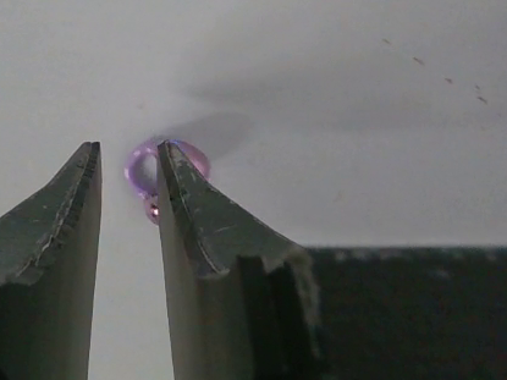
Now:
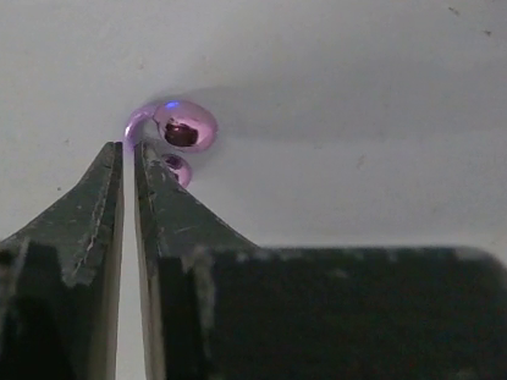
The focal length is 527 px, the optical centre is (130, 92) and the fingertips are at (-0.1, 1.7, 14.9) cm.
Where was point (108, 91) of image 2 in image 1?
[111, 128]
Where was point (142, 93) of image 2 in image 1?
[142, 131]
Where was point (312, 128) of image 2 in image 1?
[295, 165]
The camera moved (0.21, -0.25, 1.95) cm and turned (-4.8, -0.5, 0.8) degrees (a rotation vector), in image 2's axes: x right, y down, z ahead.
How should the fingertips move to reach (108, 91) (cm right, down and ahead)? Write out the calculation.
Same point in image 1: (111, 128)
Lens distortion: small
Corrected for the turn = (111, 128) rotated by (4.8, 0.5, -0.8) degrees = (116, 84)
Shift in x = 116 - 108 = 8 px, too small to triangulate
Depth by eye ≈ 15.9 cm
Right of the camera = (x - centre x) · depth / focal length = (108 - 130) · 15.9 / 527 = -0.7 cm
Down from the camera = (y - centre y) · depth / focal length = (91 - 92) · 15.9 / 527 = 0.0 cm
From the fingertips = (right, down, depth) - fingertips = (-0.7, 0.0, 15.9) - (-0.1, 1.7, 14.9) = (-0.6, -1.7, 1.0) cm
Between the fingers? no
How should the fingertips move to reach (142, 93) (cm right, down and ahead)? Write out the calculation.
Same point in image 1: (142, 131)
Lens distortion: small
Corrected for the turn = (142, 131) rotated by (4.8, 0.5, -0.8) degrees = (147, 87)
Shift in y = 87 - 93 = -6 px, too small to triangulate
Depth by eye ≈ 16.0 cm
Right of the camera = (x - centre x) · depth / focal length = (142 - 130) · 16.0 / 527 = 0.4 cm
Down from the camera = (y - centre y) · depth / focal length = (93 - 92) · 16.0 / 527 = 0.0 cm
From the fingertips = (right, down, depth) - fingertips = (0.4, 0.0, 16.0) - (-0.1, 1.7, 14.9) = (0.5, -1.7, 1.1) cm
Between the fingers? no
